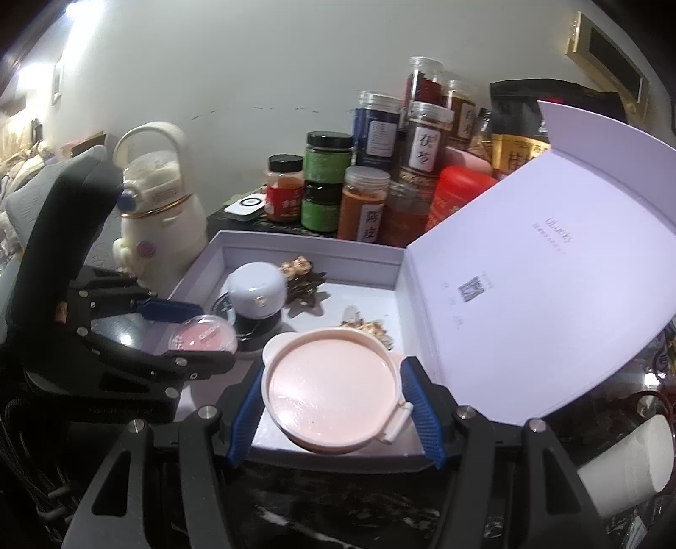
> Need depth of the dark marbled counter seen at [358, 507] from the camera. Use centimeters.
12.8 centimeters.
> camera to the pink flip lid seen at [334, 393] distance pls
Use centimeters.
9.8 centimeters.
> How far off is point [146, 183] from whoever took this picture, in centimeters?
17.1 centimeters.
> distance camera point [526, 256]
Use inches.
6.3 inches.
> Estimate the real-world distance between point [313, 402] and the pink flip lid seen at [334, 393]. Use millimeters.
9 millimeters.
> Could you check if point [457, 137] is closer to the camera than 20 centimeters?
No.
